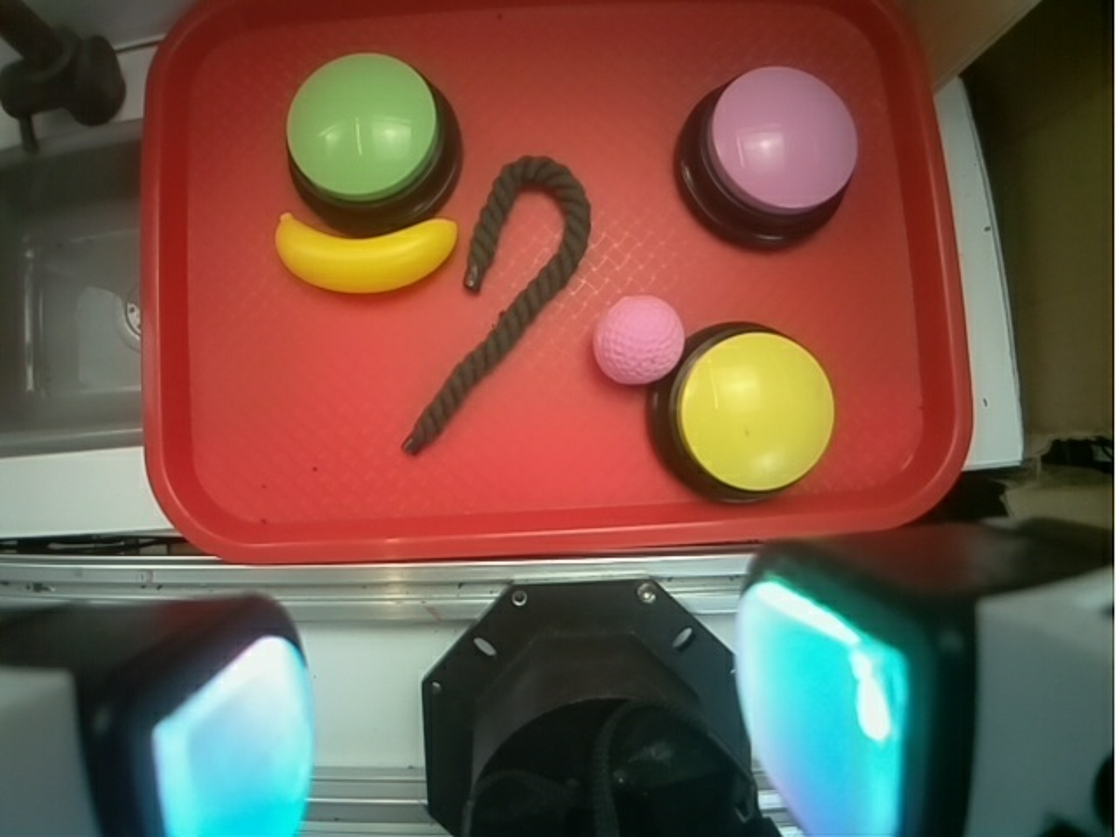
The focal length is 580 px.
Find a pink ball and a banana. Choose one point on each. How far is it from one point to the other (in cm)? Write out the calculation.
Pink ball: at (637, 337), depth ≈ 25.4 cm
Banana: at (363, 257), depth ≈ 26.2 cm
Gap in the image plane ≈ 12.9 cm
Depth gap = 26.2 − 25.4 = 0.8 cm
Total distance = √(gap in the image plane² + depth gap²) = √(12.9² + 0.8²) = 12.9 cm
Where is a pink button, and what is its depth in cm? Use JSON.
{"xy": [780, 138], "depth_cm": 25.3}
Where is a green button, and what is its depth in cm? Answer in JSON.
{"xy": [363, 128], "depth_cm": 24.9}
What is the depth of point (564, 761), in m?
0.19
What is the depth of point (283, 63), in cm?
28.6
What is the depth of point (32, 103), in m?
0.28
